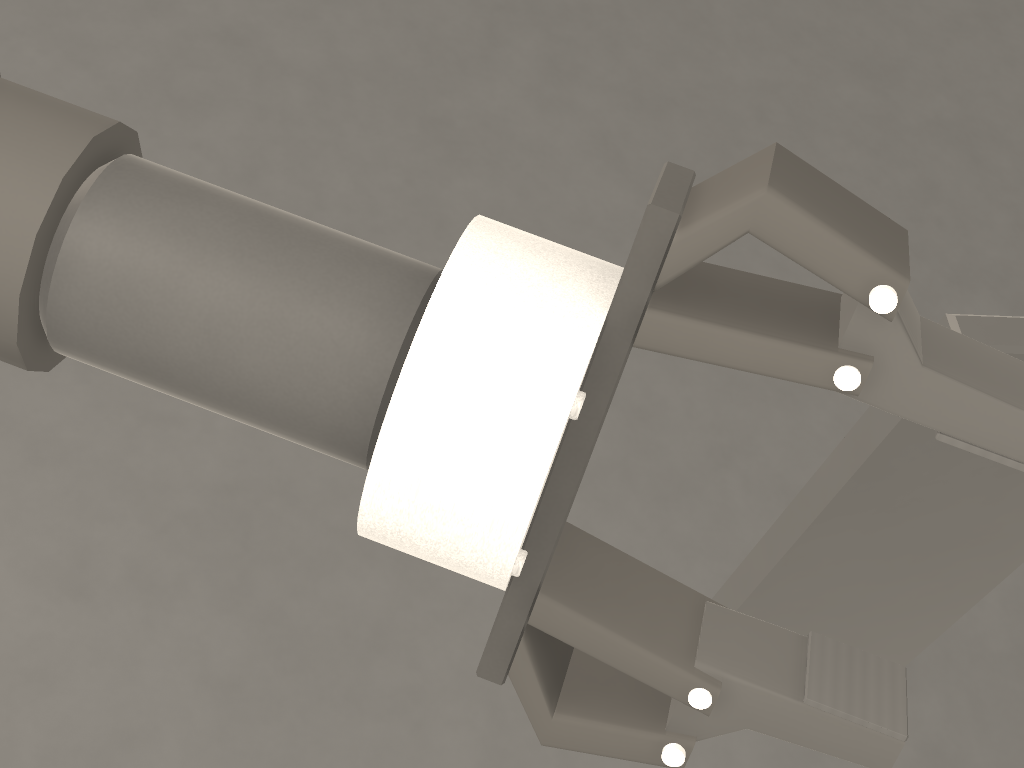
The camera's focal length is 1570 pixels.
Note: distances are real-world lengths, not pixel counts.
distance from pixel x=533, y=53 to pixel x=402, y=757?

~0.93 m

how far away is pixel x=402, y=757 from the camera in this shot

~1.41 m

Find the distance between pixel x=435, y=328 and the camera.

~0.26 m

